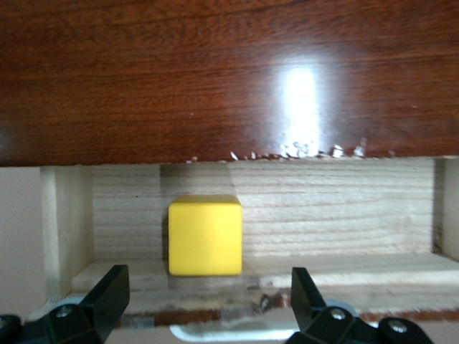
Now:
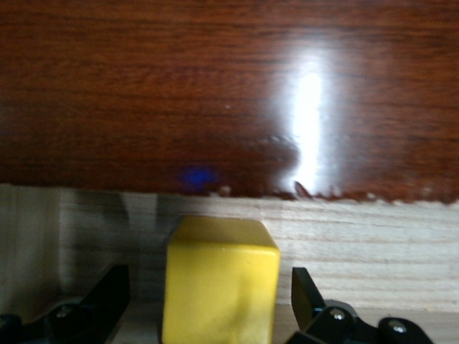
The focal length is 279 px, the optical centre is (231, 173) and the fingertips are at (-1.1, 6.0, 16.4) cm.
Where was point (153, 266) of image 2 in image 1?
[161, 235]
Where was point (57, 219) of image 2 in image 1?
[91, 205]
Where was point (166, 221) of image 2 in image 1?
[168, 200]
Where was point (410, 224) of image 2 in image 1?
[346, 190]
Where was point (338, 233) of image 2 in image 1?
[293, 200]
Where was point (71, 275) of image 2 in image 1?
[103, 245]
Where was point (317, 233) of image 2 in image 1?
[278, 202]
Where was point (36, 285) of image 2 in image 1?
[82, 248]
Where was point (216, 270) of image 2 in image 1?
[201, 221]
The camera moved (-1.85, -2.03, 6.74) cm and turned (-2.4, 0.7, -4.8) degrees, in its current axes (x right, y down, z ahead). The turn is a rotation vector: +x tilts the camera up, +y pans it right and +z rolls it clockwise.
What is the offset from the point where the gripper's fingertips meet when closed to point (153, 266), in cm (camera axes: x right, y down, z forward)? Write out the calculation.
Match in image 1: (161, 235)
Lens distortion: small
Without the rotation = (161, 235) rotated by (2.4, -0.7, 4.8) degrees = (154, 217)
Shift in y = 217 − 266 = -49 px
Pixels from centre = 217 − 173 = 44 px
Depth = (focal length × move down − pixels from centre × move ahead) / shift = (279 × (-2.03) − 44 × 6.74) / (-49) = (-566.37 − 296.56) / (-49) = -862.93 / (-49) = 17.6 cm
Right of the camera = (x − centre x) × depth / focal length = (153 − 231) × 17.6 / 279 = -4.9 cm
Down from the camera = (y − centre y) × depth / focal length = (266 − 173) × 17.6 / 279 = 5.9 cm
From the fingertips = (right, down, depth) − fingertips = (-4.9, 5.9, 17.6) − (-1.1, 6.0, 16.4) = (-3.8, -0.1, 1.2) cm
Between the fingers? maybe
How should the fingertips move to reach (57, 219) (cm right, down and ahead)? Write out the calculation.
Match in image 1: (91, 205)
Lens distortion: small
Without the rotation = (91, 205) rotated by (2.4, -0.7, 4.8) degrees = (85, 181)
Shift in y = 181 − 219 = -38 px
Pixels from centre = 181 − 173 = 8 px
Depth = (focal length × move down − pixels from centre × move ahead) / shift = (279 × (-2.03) − 8 × 6.74) / (-38) = (-566.37 − 53.92) / (-38) = -620.29 / (-38) = 16.3 cm
Right of the camera ≈ -10.3 cm
Down from the camera ≈ 2.8 cm
From the fingertips = (right, down, depth) − fingertips = (-10.3, 2.8, 16.3) − (-1.1, 6.0, 16.4) = (-9.2, -3.2, -0.1) cm
Between the fingers? no
